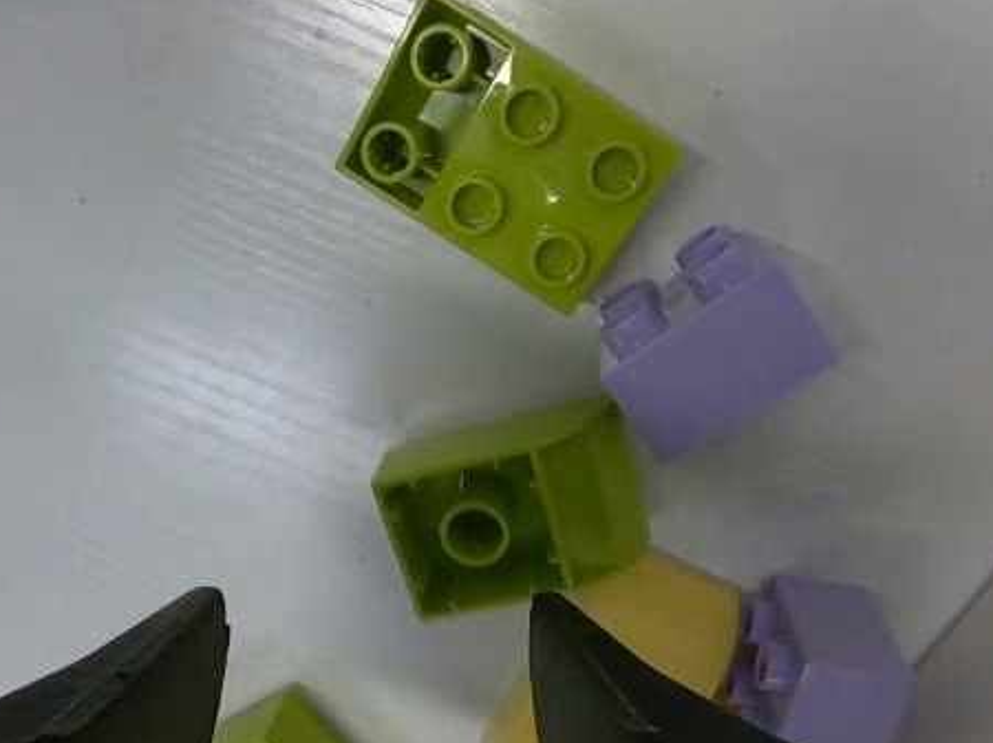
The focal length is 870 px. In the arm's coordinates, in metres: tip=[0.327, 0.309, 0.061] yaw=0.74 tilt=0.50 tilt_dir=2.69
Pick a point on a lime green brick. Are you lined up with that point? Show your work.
Lime green brick: pixel (479, 135)
Where the gripper would land: (393, 568)
Error right in the picture ≈ 0.013 m
Error up in the picture ≈ 0.075 m
Picture right, in the arm's axes = (cos(yaw), sin(yaw)) = (cos(0.74), sin(0.74)) = (0.738, 0.674)
Picture up, in the arm's axes = (-sin(yaw), cos(yaw)) = (-0.674, 0.738)
Move = error right × picture right + error up × picture up = 0.013 × (0.738, 0.674) + 0.075 × (-0.674, 0.738) = (-0.041, 0.064) m
Goal = tip + move = (0.327, 0.309) + (-0.041, 0.064) = (0.286, 0.373) m
Length of the move = √((-0.041)² + 0.064²) = 0.076 m
Lined up (within 0.02 m)? 0.076 ≥ 0.02, so no
